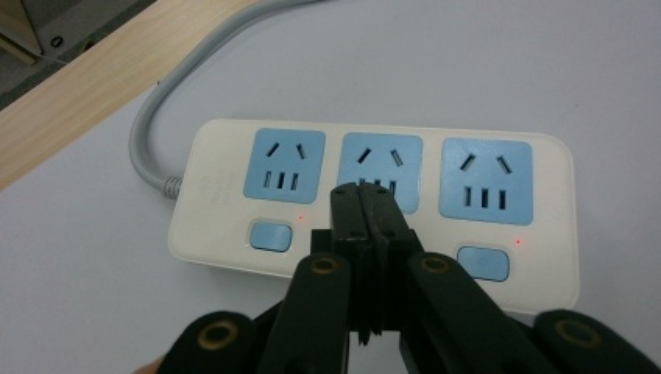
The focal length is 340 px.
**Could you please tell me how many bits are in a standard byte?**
Eight bits

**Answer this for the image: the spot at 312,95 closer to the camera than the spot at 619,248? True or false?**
False.

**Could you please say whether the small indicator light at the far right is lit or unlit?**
The small indicator light at the far right is lit.

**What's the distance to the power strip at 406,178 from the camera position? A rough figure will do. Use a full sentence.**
The camera's distance to the power strip at 406,178 comes out to 138 mm.

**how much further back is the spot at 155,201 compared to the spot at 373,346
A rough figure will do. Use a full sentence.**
The depth of the spot at 155,201 exceeds that of the spot at 373,346 by 47 mm.

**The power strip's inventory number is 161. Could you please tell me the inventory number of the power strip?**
161

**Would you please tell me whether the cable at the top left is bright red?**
No, the cable is grey.

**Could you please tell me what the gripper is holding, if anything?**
Nothing

